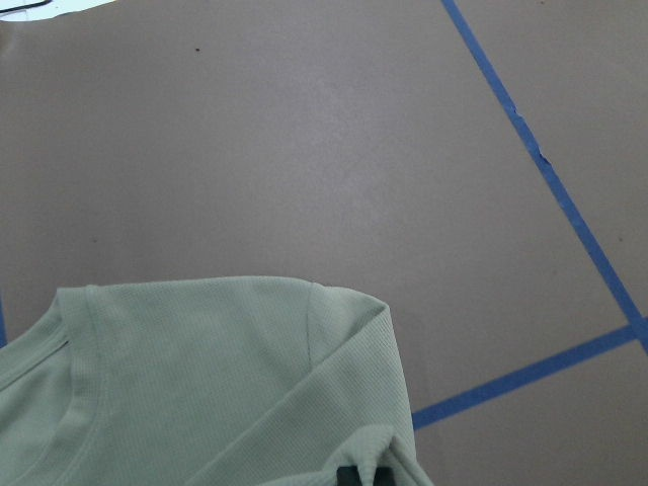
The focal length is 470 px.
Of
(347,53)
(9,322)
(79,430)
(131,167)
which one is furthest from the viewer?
(347,53)

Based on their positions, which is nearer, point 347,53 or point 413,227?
point 413,227

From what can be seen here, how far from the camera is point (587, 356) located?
29.8 cm

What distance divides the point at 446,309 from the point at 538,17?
0.27m

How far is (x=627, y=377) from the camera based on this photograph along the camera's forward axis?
0.29 m

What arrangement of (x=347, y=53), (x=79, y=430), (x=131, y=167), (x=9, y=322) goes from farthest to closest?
(x=347, y=53) > (x=131, y=167) > (x=9, y=322) > (x=79, y=430)

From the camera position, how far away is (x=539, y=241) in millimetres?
325

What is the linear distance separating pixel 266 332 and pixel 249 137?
151mm

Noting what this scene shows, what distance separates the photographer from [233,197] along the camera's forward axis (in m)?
0.34

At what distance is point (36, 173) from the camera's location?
13.82 inches

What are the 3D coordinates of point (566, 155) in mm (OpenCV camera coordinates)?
(180, -64, 348)

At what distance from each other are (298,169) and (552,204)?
185 mm

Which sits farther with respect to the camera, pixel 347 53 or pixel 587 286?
pixel 347 53

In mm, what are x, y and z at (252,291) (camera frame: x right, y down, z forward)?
(-49, 33, 313)

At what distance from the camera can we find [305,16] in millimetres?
399

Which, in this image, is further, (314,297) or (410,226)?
(410,226)

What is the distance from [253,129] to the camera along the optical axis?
36.1cm

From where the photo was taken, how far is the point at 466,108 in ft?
1.20

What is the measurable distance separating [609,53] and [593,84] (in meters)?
0.04

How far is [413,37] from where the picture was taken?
389 mm

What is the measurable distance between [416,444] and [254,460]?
9.7 cm

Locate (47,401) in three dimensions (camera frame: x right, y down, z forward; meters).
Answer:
(-0.174, 0.100, 0.293)

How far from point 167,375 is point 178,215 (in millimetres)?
111
